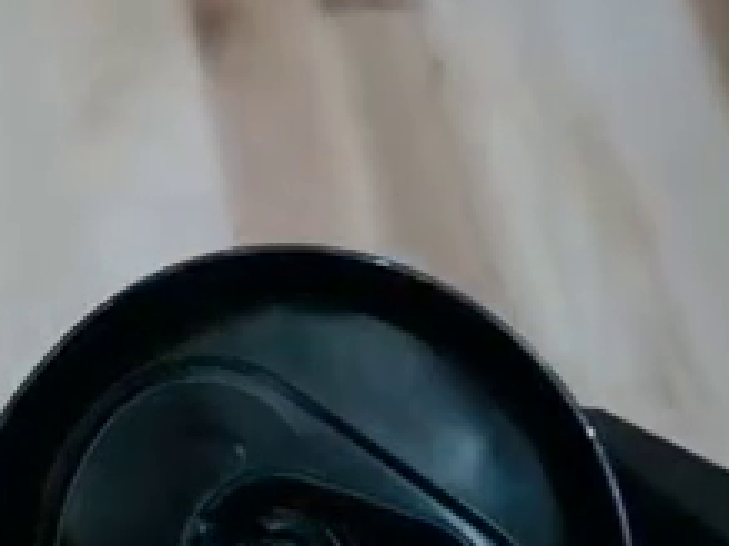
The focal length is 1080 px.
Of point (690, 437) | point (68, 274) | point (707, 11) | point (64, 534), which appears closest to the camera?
point (64, 534)

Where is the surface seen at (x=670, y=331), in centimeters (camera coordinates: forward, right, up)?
(35.6, 9.3, -1.8)

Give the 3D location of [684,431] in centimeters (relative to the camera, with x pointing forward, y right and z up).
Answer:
(34.5, 9.4, -4.7)

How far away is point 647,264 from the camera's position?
364mm

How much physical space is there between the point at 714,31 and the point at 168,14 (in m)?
0.192

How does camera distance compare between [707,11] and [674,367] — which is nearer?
[674,367]

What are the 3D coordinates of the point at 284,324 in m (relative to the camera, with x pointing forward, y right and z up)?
(0.095, -0.007, -0.005)

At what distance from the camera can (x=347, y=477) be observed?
90 millimetres

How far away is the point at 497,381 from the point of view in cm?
9.6

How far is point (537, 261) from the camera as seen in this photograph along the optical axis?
35.6 centimetres

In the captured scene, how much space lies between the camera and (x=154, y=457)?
0.293ft

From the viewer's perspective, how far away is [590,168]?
1.223 ft

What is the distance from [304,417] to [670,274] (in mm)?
291

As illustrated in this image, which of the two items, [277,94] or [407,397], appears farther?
[277,94]

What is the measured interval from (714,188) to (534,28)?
0.080m

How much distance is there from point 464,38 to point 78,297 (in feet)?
0.530

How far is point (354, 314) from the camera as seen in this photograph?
0.315 ft

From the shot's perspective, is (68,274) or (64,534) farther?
(68,274)

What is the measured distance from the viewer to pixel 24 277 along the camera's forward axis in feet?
1.034

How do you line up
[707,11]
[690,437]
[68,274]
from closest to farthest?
[68,274], [690,437], [707,11]

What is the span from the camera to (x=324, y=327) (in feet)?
0.313

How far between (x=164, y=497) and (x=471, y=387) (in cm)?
2.8
